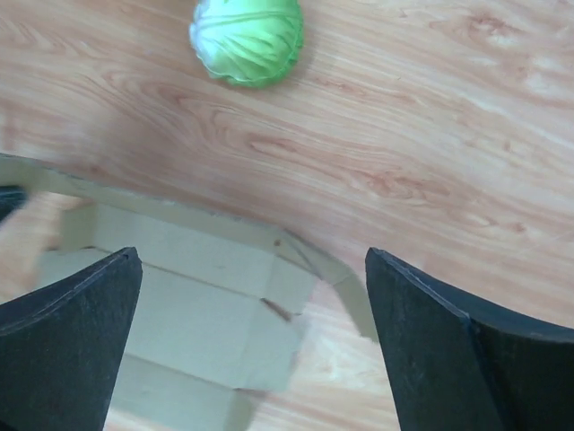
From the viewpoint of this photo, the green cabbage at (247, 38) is 0.31 metres away.
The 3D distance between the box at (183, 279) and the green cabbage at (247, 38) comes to 0.23 metres.
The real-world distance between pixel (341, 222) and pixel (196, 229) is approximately 0.14 metres.
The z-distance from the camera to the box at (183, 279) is 0.37 metres.
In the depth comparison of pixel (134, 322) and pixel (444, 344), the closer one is pixel (444, 344).
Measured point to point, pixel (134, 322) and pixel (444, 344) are 0.34 metres apart.
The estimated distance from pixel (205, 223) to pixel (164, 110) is 0.12 metres.
